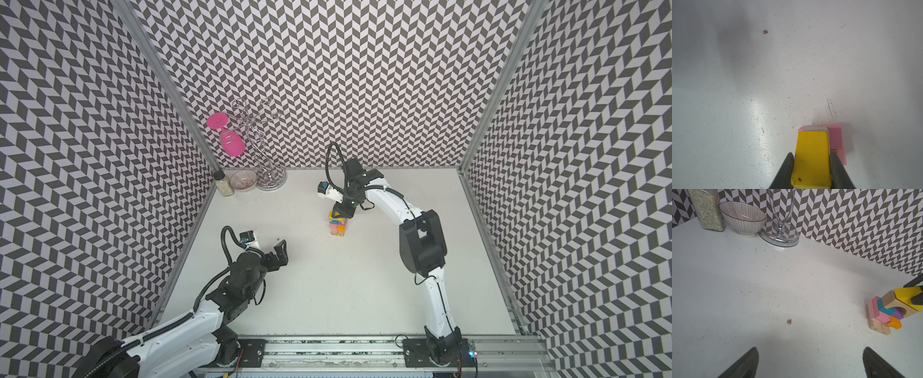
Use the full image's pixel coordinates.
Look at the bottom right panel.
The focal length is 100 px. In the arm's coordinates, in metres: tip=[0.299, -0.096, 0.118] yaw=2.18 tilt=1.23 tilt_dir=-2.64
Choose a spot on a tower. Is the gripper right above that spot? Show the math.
Tower: pixel (882, 316)
Going straight down, the gripper lands at: (788, 371)
Gap right in the picture ≈ 0.202 m
Gap up in the picture ≈ 0.103 m
Picture right, in the arm's axes = (cos(yaw), sin(yaw)) = (cos(2.18), sin(2.18)) = (-0.572, 0.820)
Picture up, in the arm's axes = (-sin(yaw), cos(yaw)) = (-0.820, -0.572)
Move = gap right × picture right + gap up × picture up = 0.202 × (-0.572, 0.820) + 0.103 × (-0.820, -0.572) = (-0.200, 0.107) m
New position = tip + move = (0.299, -0.096) + (-0.200, 0.107) = (0.099, 0.011) m
Distance to move = √((-0.200)² + 0.107²) = 0.227 m
Lined up (within 0.02 m)? 0.227 ≥ 0.02, so no
